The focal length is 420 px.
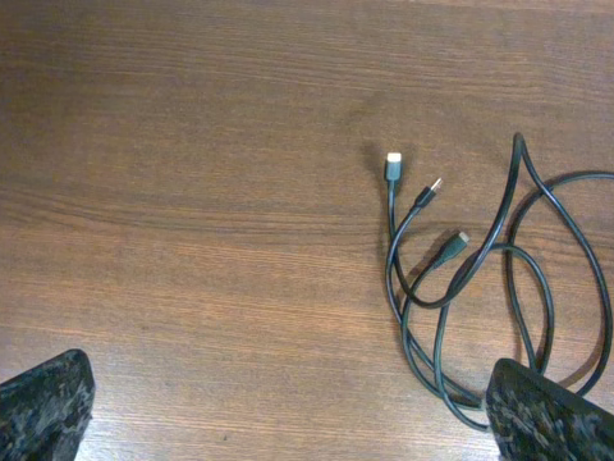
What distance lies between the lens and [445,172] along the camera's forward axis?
417 mm

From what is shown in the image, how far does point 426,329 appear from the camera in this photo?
15.35 inches

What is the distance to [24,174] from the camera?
0.421 meters

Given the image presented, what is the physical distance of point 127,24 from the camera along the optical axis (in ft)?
1.480

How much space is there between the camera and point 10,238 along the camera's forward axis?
40.9 cm

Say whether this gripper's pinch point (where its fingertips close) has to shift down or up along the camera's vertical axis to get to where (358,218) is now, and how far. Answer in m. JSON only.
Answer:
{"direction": "up", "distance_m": 0.046}

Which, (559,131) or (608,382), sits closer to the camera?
(608,382)

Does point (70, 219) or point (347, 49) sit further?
point (347, 49)

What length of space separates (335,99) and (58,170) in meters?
0.296

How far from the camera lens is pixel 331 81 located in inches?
17.17

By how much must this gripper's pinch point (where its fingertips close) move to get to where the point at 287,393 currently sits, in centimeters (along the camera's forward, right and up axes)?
(28.6, -1.5, -11.6)

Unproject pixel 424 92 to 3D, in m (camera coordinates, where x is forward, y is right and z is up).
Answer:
(0.433, 0.121, 0.143)

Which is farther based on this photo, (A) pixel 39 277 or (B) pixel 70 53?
(B) pixel 70 53

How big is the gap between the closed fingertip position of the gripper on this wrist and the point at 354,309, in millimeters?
305

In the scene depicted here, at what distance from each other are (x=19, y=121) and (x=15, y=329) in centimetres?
21.7

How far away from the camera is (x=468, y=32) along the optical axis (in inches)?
17.49

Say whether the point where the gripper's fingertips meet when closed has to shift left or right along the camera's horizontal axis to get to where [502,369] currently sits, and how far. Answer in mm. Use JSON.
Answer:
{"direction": "right", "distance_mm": 46}

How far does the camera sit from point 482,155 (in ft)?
1.377

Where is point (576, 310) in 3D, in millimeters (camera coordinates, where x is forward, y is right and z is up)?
(392, 253, -75)

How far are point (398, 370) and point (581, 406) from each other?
13.00 inches

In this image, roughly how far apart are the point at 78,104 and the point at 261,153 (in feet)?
0.672

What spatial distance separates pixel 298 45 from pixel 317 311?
0.919ft

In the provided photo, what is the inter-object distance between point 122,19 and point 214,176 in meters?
0.212

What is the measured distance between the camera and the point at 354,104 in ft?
1.415

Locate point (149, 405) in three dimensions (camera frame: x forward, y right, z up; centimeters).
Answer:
(38.0, -14.6, -16.2)
